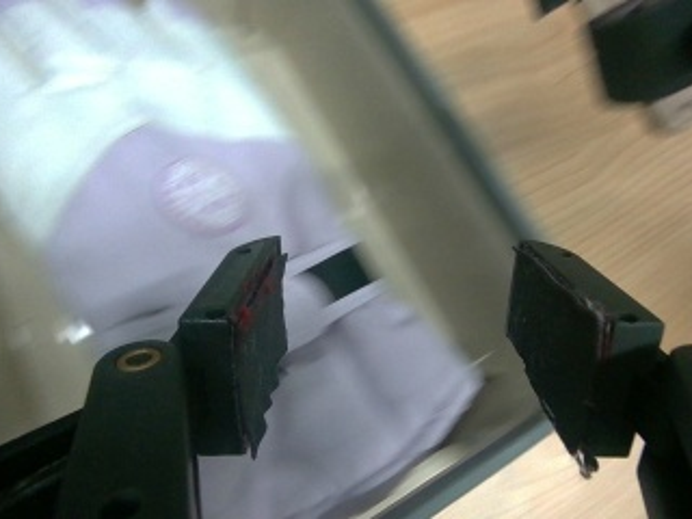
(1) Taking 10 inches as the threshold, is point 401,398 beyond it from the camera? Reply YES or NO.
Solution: NO
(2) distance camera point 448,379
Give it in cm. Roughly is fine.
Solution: ~16 centimetres
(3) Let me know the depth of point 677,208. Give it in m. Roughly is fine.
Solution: ~0.29 metres
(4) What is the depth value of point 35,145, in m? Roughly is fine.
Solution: ~0.15 metres
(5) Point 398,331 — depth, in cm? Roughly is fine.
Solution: ~17 centimetres
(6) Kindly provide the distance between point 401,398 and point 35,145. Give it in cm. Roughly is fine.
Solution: ~15 centimetres
